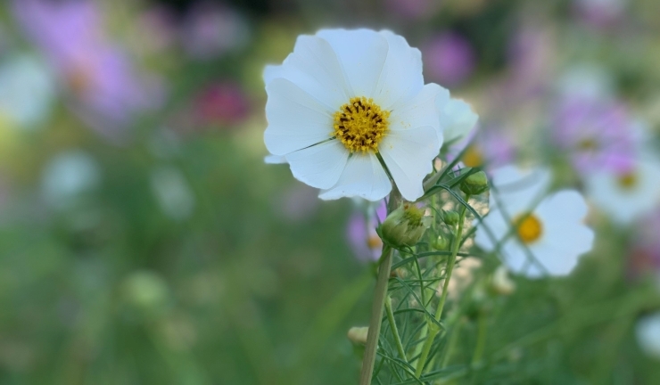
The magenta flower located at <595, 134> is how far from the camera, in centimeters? It's roughly 66.1 centimeters from the lens.
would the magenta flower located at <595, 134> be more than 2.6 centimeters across Yes.
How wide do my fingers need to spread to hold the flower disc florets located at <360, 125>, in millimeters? Maybe 19 millimeters.
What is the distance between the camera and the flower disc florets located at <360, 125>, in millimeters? Its depth is about 324 millimeters.
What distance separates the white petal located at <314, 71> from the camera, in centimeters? Maybe 32.8 centimeters.
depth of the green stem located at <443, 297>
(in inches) I'd estimate 12.1 inches.
